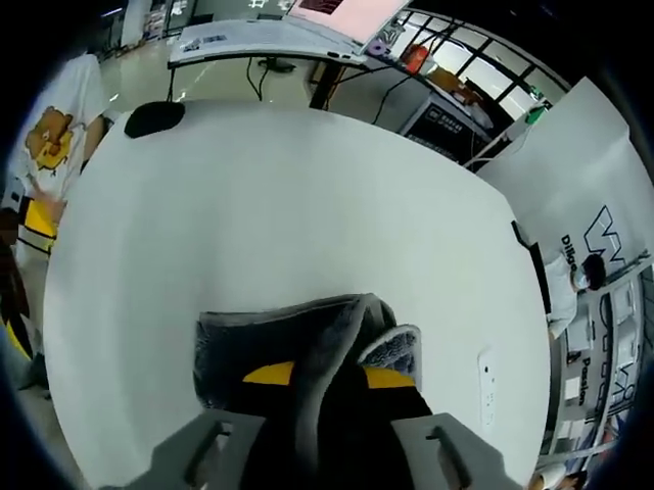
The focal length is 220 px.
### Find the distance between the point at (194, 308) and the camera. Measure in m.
I'd estimate 0.147 m.

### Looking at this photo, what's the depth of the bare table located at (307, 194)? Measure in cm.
I'd estimate 23.0 cm.

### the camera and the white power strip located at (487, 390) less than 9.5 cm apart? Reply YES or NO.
NO

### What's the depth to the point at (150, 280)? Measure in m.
0.138 m from the camera.

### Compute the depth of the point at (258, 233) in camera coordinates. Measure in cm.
The camera is 19.2 cm from the point at (258, 233).

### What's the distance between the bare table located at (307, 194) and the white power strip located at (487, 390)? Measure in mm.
Looks like 397 mm.

